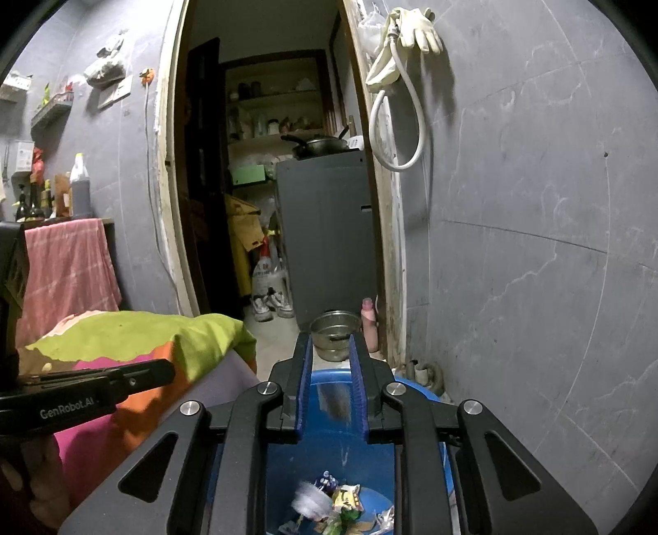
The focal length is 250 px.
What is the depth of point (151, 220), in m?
0.650
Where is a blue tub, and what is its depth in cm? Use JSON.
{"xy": [330, 445], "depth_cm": 33.8}
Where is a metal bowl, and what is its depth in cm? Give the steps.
Position in the image: (332, 329)
Edge pixels: (321, 357), (342, 311)
Size in pixels = sqrt((342 - 321)^2 + (357 - 311)^2) = 51 px
True size: about 22.0 cm
Depth = focal length * true size / size in pixels = 250 * 22.0 / 51 = 107.8 cm
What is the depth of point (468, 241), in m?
0.560
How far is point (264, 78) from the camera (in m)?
1.603
